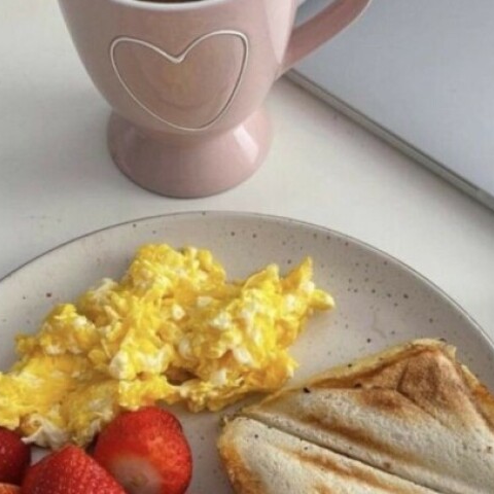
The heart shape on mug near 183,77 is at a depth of 0.642m.
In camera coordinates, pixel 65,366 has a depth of 0.640m.
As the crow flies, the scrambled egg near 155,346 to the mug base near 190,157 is 0.104m.
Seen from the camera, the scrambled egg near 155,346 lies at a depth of 0.634m.
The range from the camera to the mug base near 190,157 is 0.705m.
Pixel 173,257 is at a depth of 0.659m.
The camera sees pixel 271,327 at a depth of 0.641m.
